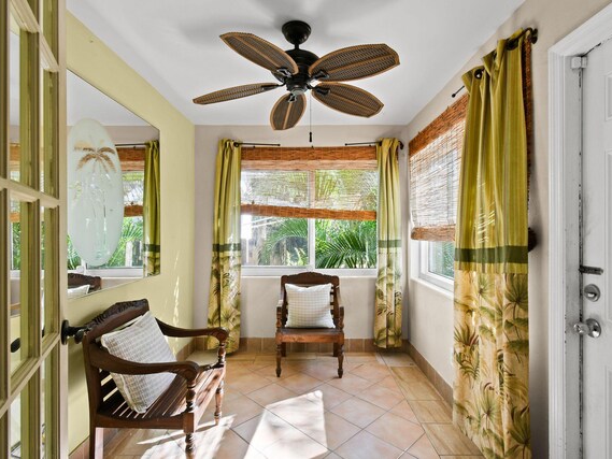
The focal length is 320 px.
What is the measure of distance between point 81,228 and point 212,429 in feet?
4.95

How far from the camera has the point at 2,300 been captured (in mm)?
592

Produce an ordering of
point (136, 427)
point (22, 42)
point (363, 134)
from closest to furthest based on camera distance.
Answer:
point (22, 42) → point (136, 427) → point (363, 134)

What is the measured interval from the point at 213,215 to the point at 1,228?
9.67 ft

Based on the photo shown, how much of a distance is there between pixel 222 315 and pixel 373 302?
1.62m

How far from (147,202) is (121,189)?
1.02 feet

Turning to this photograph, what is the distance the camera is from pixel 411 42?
2.02 metres

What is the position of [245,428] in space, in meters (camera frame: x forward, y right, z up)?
(2.13, -0.40, -1.33)

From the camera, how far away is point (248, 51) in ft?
5.08

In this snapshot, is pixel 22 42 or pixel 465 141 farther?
pixel 465 141

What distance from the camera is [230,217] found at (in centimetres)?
339

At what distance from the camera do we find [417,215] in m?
3.15

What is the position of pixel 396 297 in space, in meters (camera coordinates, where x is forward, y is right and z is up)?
(3.35, 0.95, -0.71)

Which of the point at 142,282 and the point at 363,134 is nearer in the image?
the point at 142,282

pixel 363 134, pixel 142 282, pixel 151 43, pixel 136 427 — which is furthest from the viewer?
pixel 363 134

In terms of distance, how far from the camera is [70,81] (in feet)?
5.50

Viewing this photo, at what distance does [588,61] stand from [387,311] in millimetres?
2526

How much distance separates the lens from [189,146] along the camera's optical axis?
339 centimetres

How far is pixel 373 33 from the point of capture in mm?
1941

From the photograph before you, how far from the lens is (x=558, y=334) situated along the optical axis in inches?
56.5

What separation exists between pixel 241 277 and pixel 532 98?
2.93m

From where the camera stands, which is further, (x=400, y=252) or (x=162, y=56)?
(x=400, y=252)

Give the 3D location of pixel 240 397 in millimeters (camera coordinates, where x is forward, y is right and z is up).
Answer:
(2522, -517, -1325)
